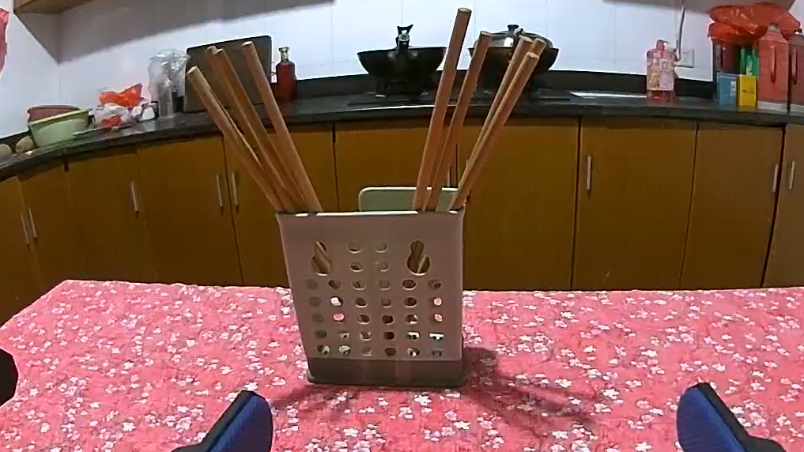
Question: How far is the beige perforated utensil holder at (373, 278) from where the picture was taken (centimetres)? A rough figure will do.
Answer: 34 centimetres

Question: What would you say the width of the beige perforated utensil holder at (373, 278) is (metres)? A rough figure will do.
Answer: 0.13 metres

